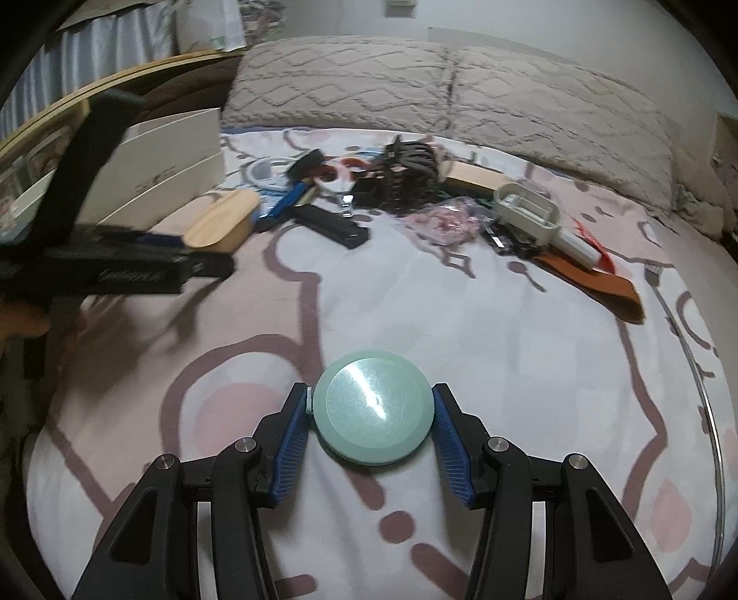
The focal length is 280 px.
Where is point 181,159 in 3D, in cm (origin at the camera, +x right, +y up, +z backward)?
(-24.0, 20.0, -25.9)

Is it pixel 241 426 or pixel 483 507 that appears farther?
pixel 241 426

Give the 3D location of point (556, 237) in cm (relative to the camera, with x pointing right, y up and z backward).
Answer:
(15.4, 6.8, -19.6)

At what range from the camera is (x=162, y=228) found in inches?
9.72

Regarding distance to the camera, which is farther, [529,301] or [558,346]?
[529,301]

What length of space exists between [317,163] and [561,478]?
304mm

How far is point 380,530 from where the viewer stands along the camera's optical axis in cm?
8.1

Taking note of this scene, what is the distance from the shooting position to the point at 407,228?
0.224 meters

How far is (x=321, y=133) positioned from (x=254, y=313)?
423 mm

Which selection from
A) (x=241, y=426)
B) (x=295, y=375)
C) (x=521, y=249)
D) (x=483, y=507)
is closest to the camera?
(x=483, y=507)

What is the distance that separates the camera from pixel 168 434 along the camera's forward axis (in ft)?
0.320

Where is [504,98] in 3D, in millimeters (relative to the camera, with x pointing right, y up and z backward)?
(316, 522, -472)

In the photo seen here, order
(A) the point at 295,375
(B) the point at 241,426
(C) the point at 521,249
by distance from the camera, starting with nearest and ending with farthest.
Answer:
(B) the point at 241,426
(A) the point at 295,375
(C) the point at 521,249

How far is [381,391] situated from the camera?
0.108 m

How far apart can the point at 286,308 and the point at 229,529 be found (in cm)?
12.5

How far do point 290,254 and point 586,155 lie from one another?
26.76 inches

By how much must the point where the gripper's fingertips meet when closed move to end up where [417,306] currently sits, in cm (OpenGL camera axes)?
(2.5, 4.3, -3.2)

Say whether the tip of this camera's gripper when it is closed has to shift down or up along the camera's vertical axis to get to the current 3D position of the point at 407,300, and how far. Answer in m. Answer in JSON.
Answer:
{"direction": "up", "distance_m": 0.047}

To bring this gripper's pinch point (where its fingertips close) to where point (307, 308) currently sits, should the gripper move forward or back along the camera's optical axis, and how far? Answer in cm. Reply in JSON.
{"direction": "forward", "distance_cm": 2.8}

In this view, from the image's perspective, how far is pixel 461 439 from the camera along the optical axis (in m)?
0.079

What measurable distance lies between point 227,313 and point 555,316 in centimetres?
20.6

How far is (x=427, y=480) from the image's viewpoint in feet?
0.314

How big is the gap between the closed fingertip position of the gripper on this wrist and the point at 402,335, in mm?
36

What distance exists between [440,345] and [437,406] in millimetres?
44

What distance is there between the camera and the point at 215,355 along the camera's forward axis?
132 mm

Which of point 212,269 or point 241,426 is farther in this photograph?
point 212,269

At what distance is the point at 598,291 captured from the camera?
0.176 meters
